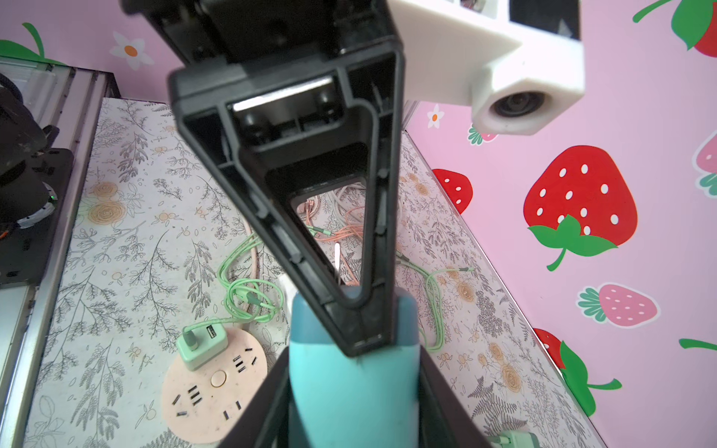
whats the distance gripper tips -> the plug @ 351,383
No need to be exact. 2 centimetres
